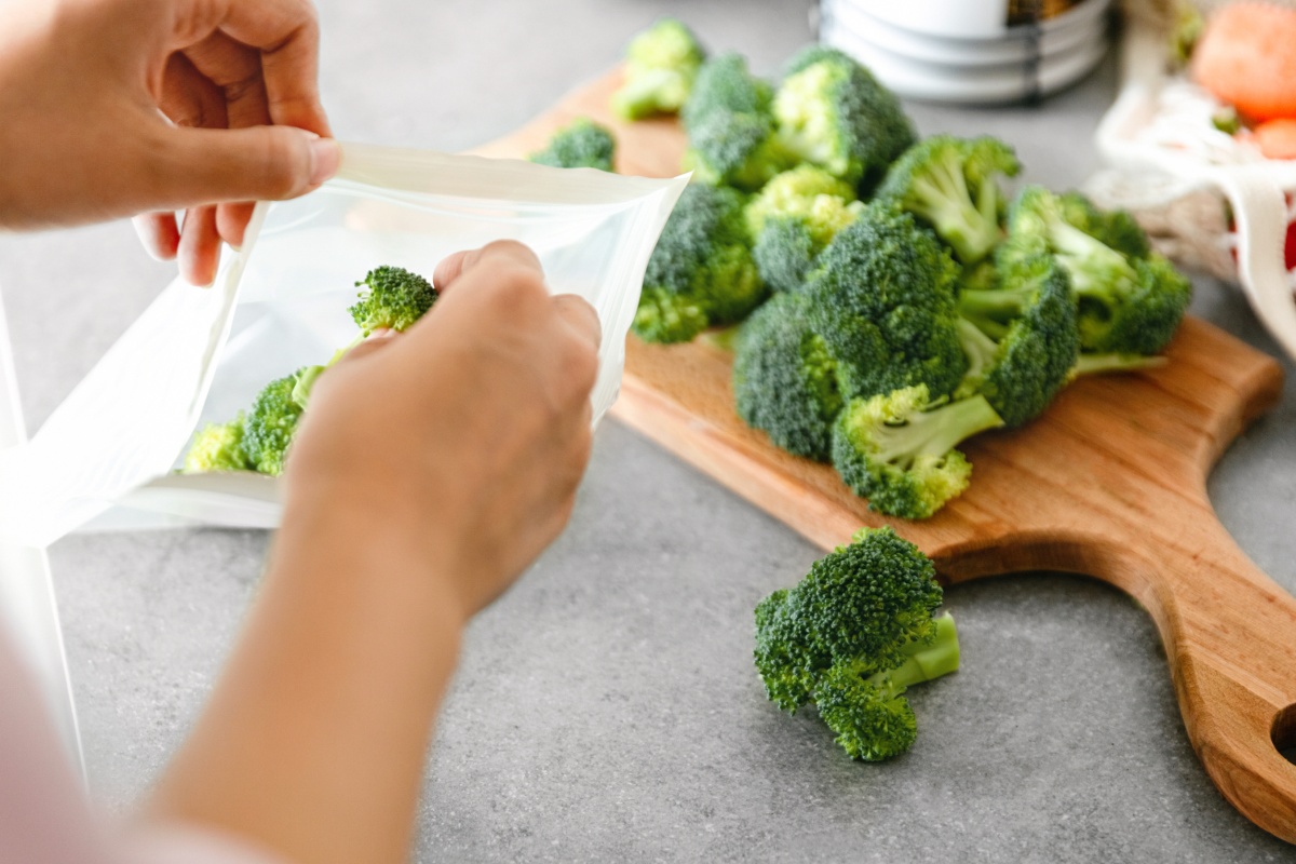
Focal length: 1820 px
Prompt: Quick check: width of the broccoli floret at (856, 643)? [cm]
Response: The span of the broccoli floret at (856, 643) from edge to edge is 6.7 cm.

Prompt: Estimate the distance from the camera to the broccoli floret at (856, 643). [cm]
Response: From the lens, the broccoli floret at (856, 643) is about 57.8 cm away.

